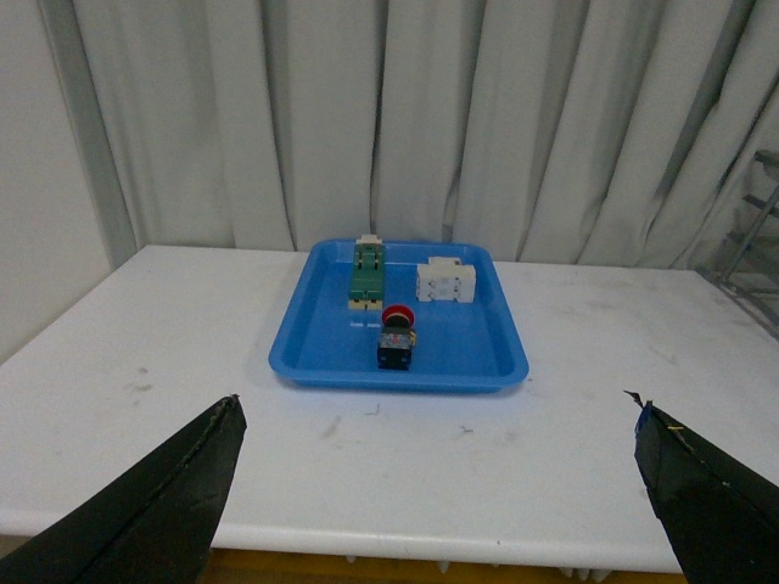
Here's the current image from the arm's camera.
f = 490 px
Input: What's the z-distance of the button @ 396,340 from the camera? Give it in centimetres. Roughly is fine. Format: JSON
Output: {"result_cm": 51}
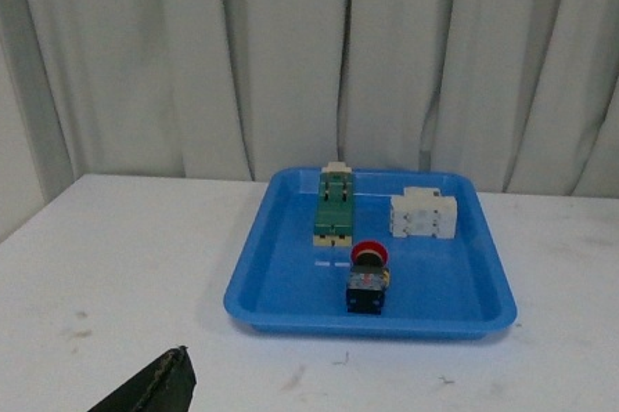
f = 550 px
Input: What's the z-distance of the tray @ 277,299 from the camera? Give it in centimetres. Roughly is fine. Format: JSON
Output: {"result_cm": 54}
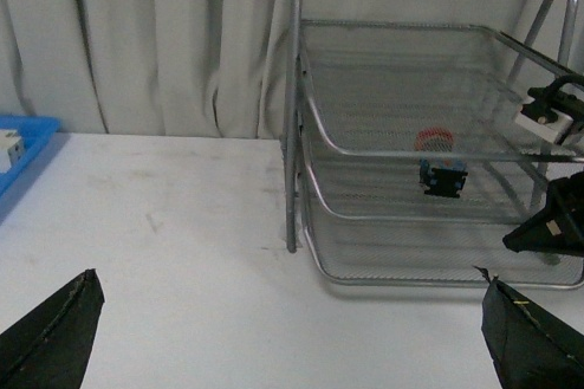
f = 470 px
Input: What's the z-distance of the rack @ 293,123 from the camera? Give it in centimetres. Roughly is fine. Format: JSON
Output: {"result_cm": 50}
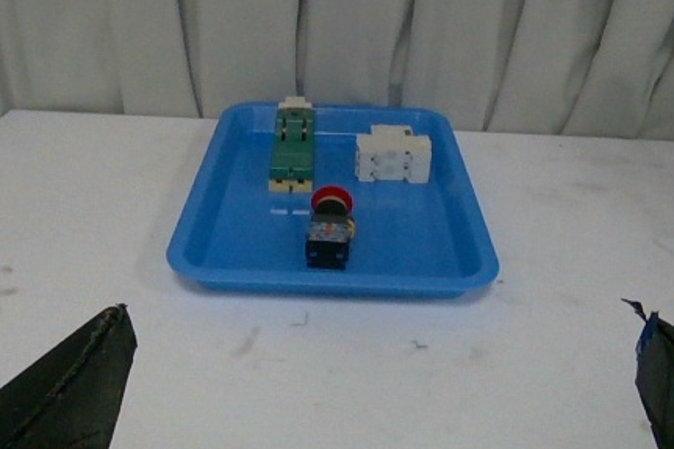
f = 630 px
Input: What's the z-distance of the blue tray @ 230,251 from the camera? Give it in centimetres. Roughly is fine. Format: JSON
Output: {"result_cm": 54}
